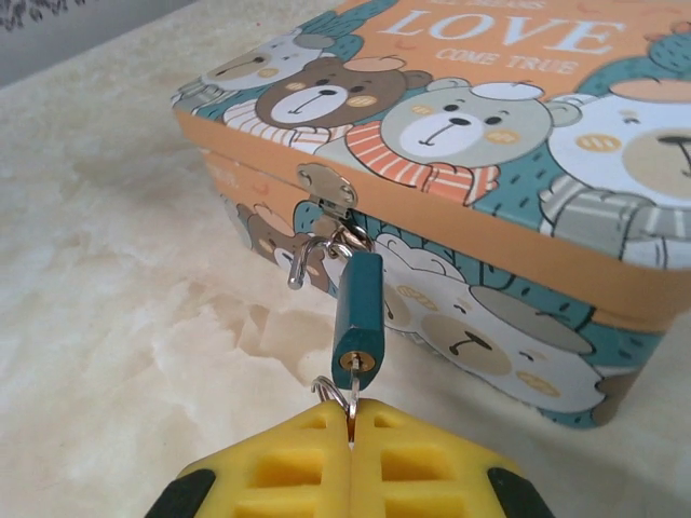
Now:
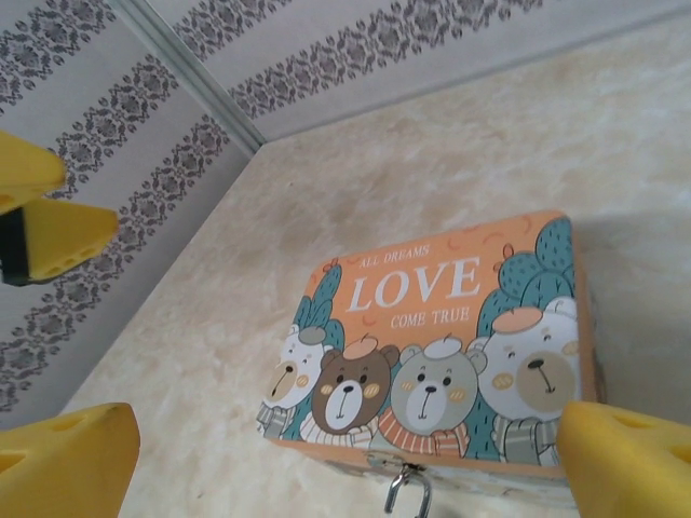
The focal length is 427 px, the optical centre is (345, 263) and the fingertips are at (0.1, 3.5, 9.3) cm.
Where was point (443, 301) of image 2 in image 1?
[536, 50]
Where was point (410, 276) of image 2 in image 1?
[498, 21]
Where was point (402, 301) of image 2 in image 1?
[469, 38]
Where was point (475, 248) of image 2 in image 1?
[624, 16]
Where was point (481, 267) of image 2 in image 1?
[623, 32]
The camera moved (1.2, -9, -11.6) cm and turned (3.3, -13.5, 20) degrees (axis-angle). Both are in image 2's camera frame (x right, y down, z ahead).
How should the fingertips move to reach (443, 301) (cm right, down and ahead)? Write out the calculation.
In image 1: (536, 50)
Lens distortion: small
Without the rotation = (536, 50) rotated by (-3.3, 13.5, -20) degrees = (568, -18)
Shift in y = -18 - 301 = -319 px
Pixels from centre = -18 - 263 = -281 px
Depth = (focal length * move down - pixels from centre * move ahead) / shift = (427 * (-9) - (-281) * (-11.6)) / (-319) = (-3843 - 3259.6) / (-319) = -7102.6 / (-319) = 22.3 cm
Right of the camera = (x - centre x) * depth / focal length = (443 - 345) * 22.3 / 427 = 5.1 cm
Down from the camera = (y - centre y) * depth / focal length = (301 - 263) * 22.3 / 427 = 2.0 cm
From the fingertips = (right, down, depth) - fingertips = (5.1, 2.0, 22.3) - (0.1, 3.5, 9.3) = (5.0, -1.5, 13.0) cm
Would the fingertips close on that exact spot? no
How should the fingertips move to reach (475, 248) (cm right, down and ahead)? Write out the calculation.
In image 1: (624, 16)
Lens distortion: small
Without the rotation = (624, 16) rotated by (-3.3, 13.5, -20) degrees = (656, -101)
Shift in y = -101 - 248 = -349 px
Pixels from centre = -101 - 263 = -364 px
Depth = (focal length * move down - pixels from centre * move ahead) / shift = (427 * (-9) - (-364) * (-11.6)) / (-349) = (-3843 - 4222.4) / (-349) = -8065.4 / (-349) = 23.1 cm
Right of the camera = (x - centre x) * depth / focal length = (475 - 345) * 23.1 / 427 = 7.0 cm
Down from the camera = (y - centre y) * depth / focal length = (248 - 263) * 23.1 / 427 = -0.8 cm
From the fingertips = (right, down, depth) - fingertips = (7.0, -0.8, 23.1) - (0.1, 3.5, 9.3) = (6.9, -4.3, 13.8) cm
Would the fingertips close on that exact spot? no
